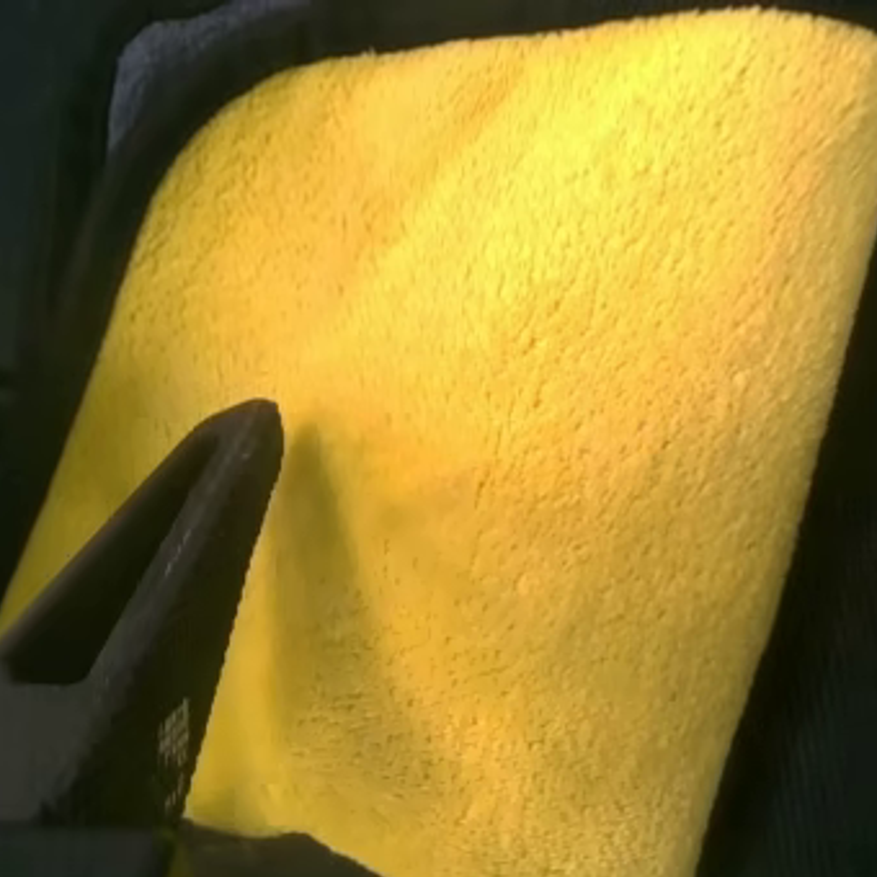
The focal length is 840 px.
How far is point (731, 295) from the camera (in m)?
0.11
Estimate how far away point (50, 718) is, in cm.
7.1
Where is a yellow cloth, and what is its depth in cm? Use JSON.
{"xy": [504, 246], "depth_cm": 11.5}
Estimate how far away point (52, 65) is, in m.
0.21
